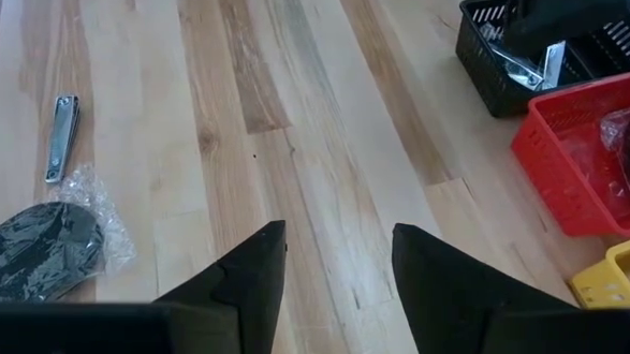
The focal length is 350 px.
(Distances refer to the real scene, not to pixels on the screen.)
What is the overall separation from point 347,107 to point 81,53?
0.268 meters

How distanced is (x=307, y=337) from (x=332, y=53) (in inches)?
10.37

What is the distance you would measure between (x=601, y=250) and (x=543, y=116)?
11.6 cm

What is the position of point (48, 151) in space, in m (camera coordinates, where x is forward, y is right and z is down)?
(0.290, -0.227, -0.022)

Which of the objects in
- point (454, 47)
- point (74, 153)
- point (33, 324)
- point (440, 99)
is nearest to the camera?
point (33, 324)

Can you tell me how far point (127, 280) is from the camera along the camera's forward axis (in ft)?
0.823

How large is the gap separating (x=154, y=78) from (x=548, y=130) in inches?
13.35

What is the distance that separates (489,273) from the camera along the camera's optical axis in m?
0.072

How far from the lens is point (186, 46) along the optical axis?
0.348 meters

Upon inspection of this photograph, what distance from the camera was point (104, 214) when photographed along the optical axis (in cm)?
27.1

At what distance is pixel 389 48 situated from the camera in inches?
14.26

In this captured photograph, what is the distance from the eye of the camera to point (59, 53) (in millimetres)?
336

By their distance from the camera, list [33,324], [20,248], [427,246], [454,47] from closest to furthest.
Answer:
[33,324], [427,246], [20,248], [454,47]

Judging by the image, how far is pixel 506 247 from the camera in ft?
0.918

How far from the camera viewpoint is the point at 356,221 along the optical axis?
0.923 feet

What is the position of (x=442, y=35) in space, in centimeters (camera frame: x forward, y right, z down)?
(37.4, 13.6, -15.1)

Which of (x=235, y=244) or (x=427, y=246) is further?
(x=235, y=244)

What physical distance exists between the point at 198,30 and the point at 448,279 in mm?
367

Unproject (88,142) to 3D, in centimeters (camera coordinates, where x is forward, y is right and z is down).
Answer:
(29.6, -19.6, -3.0)

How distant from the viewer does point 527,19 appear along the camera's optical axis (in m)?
0.205

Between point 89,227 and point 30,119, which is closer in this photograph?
point 89,227

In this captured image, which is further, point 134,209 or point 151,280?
point 134,209

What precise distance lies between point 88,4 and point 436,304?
1.472 ft
